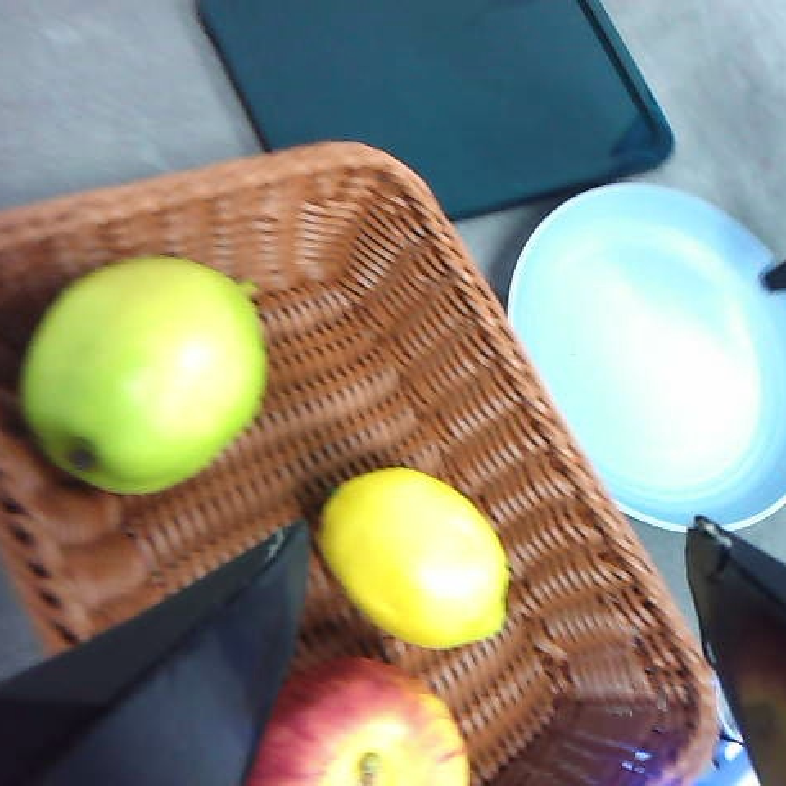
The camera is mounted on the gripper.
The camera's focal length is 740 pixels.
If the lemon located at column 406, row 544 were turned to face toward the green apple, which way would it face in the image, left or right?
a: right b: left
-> b: left
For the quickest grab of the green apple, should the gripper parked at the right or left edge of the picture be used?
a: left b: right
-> a: left
